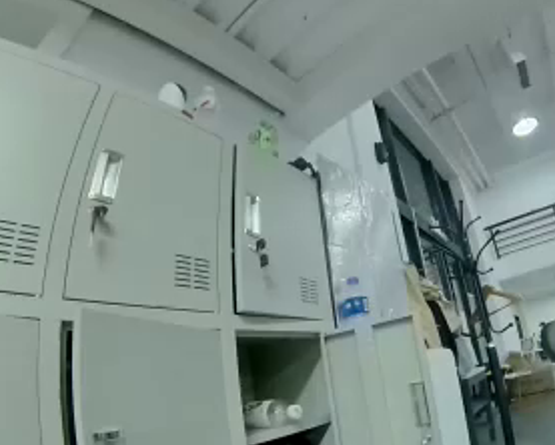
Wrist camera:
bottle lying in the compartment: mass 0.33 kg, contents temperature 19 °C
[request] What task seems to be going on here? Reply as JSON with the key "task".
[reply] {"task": "opening or closing lockers, or handling things stored in them"}
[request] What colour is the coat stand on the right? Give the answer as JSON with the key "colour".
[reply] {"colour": "black"}
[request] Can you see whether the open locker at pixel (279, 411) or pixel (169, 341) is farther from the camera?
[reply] open locker at pixel (279, 411)
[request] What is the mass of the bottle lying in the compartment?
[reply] 0.33 kg
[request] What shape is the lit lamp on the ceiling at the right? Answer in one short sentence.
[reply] The lit lamp looks round.
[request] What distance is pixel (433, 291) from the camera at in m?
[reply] 1.556
